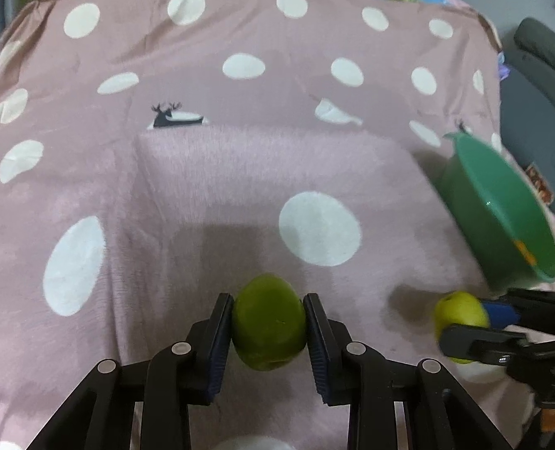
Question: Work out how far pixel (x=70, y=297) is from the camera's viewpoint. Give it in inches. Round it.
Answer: 4 inches.

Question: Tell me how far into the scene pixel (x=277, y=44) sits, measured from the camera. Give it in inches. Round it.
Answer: 15 inches.

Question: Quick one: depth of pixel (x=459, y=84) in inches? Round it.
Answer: 17 inches.

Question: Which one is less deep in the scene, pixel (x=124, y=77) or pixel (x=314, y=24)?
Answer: Pixel (x=124, y=77).

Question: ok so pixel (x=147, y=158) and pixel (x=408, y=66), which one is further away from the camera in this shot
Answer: Pixel (x=408, y=66).

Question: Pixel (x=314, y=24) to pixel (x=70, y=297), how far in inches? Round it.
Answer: 22 inches.

